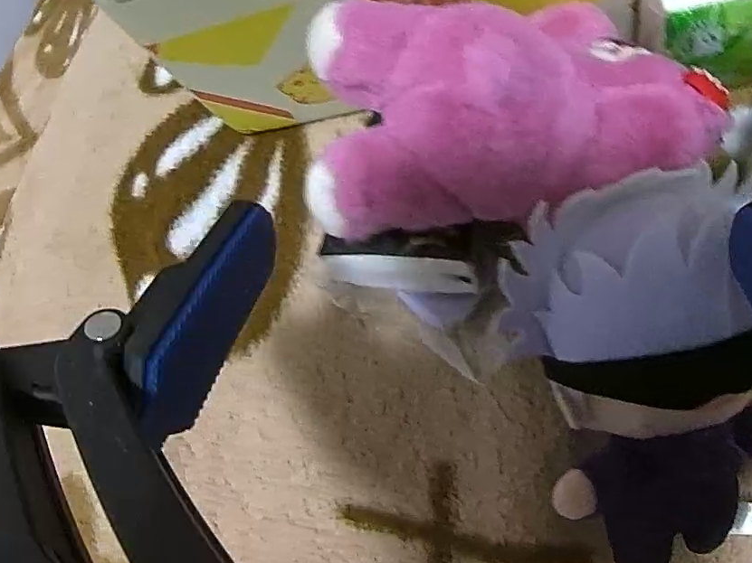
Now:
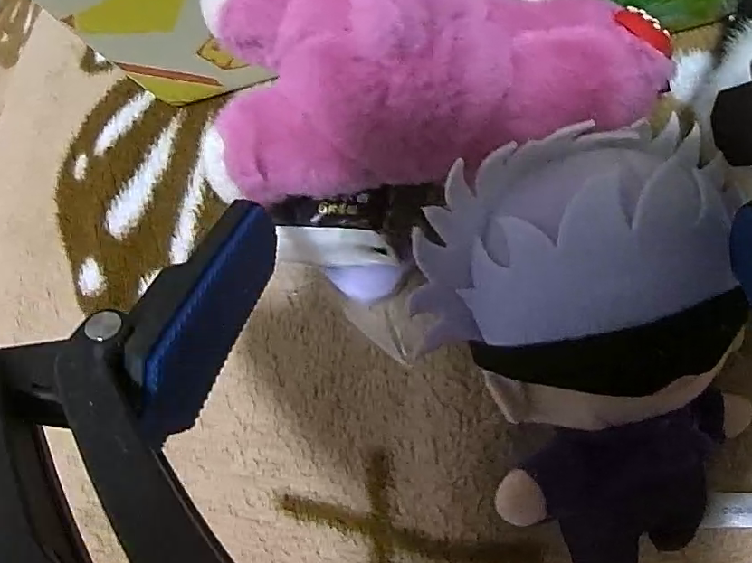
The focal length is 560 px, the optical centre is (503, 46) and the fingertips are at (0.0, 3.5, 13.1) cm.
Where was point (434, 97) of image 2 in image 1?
[534, 143]
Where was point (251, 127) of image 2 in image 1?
[361, 164]
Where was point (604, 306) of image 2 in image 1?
[661, 330]
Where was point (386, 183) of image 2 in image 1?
[477, 219]
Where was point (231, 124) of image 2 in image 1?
[341, 160]
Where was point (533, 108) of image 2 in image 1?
[611, 156]
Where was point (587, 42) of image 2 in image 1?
[660, 98]
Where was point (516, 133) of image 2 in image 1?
[594, 177]
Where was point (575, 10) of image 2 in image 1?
[649, 70]
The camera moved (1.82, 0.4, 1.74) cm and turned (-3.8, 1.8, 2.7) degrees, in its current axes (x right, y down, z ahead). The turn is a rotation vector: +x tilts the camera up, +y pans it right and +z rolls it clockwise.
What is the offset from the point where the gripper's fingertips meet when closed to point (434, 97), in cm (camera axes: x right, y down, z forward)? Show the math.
Same point in image 1: (534, 143)
Lens distortion: small
With the camera's turn undone = (534, 143) rotated by (3.8, -1.8, -2.7) degrees = (520, 104)
Parallax in x = 520 - 434 = 86 px
Pixels from centre = 520 - 503 = 17 px
Depth = (focal length × move right - pixels from centre × move ahead) / parallax = (560 × 1.82 - 17 × 1.74) / 86 = (1019.2 - 29.58) / 86 = 989.62 / 86 = 11.5 cm
Right of the camera = (x - centre x) × depth / focal length = (434 - 503) × 11.5 / 560 = -1.4 cm
Down from the camera = (y - centre y) × depth / focal length = (97 - 46) × 11.5 / 560 = 1.0 cm
From the fingertips = (right, down, depth) - fingertips = (-1.4, 1.0, 11.5) - (0.0, 3.5, 13.1) = (-1.4, -2.5, -1.6) cm
Would the fingertips close on that exact spot? no
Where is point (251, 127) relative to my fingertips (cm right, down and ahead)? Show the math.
Same point in image 1: (361, 164)
Lens distortion: too large to triangulate
Depth by eye ≈ 11.3 cm
Right of the camera ≈ -5.5 cm
Down from the camera ≈ 1.8 cm
From the fingertips = (right, down, depth) - fingertips = (-5.5, 1.8, 11.3) - (0.0, 3.5, 13.1) = (-5.5, -1.7, -1.8) cm
Would the fingertips close on that exact spot? no
